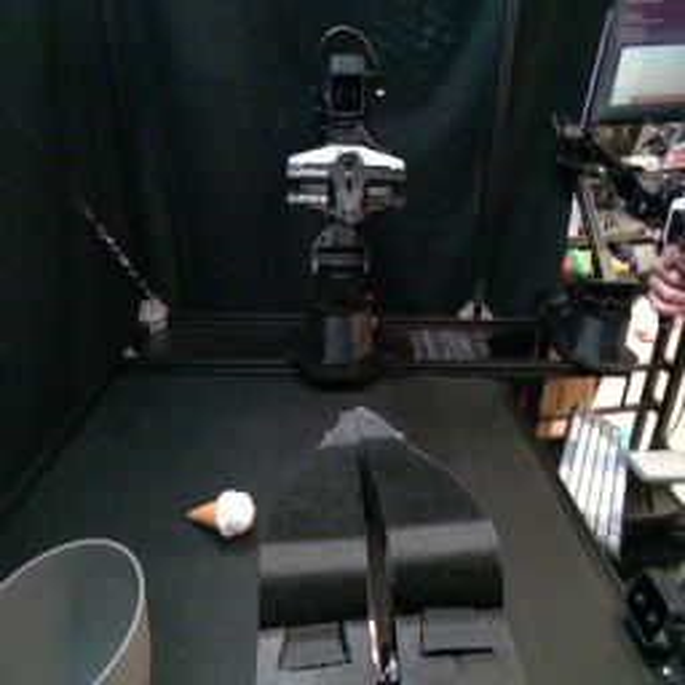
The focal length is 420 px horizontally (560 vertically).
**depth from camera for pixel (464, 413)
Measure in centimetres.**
Approximately 73.0 centimetres.

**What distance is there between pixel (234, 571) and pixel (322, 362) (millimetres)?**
approx 379 millimetres

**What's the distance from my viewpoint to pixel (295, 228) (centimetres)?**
The camera is 100.0 centimetres from pixel (295, 228).

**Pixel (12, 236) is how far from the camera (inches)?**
The depth is 24.2 inches.

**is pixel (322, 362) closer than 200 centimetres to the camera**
Yes

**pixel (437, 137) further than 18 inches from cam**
Yes

